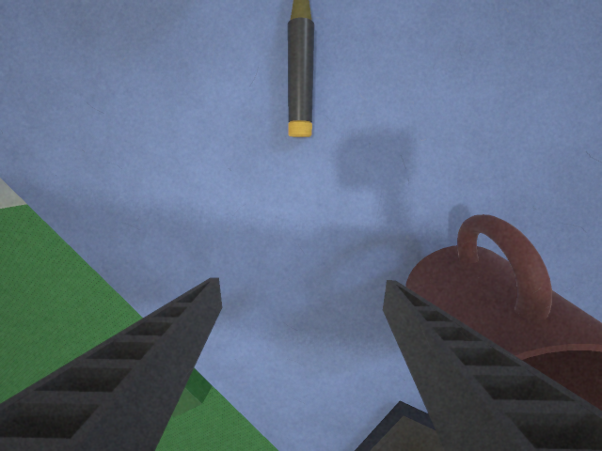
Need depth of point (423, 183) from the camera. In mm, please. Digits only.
155
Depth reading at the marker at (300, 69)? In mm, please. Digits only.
132
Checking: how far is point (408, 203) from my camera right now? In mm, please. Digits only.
160
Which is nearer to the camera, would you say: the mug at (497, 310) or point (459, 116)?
mug at (497, 310)
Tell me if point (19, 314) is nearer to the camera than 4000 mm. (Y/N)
Y.
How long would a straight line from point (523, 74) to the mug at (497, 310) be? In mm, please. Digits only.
133
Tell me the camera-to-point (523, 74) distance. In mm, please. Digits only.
128
